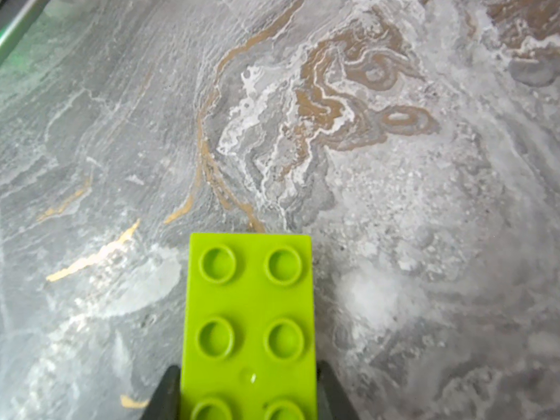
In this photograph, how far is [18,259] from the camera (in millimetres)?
104

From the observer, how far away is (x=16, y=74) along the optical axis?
0.12m

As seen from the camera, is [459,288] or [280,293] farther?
[459,288]

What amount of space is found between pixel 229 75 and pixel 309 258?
68mm

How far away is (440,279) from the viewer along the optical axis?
0.11 meters

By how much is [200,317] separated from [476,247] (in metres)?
0.08

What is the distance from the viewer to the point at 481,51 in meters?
0.13

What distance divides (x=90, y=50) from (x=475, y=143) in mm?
136

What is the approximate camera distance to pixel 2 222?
0.11 meters

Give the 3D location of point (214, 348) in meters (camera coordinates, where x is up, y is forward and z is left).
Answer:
(-0.029, 0.081, 0.015)

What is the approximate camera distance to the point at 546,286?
0.366 ft

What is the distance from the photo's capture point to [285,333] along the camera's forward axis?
0.08 metres

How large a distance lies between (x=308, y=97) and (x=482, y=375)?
0.09 meters

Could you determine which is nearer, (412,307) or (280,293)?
(280,293)

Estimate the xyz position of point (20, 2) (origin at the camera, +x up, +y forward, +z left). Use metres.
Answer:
(0.071, 0.117, 0.095)

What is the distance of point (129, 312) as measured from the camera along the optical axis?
0.337ft

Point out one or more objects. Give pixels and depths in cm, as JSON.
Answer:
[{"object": "lime green lego", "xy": [252, 353], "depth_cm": 8.2}]
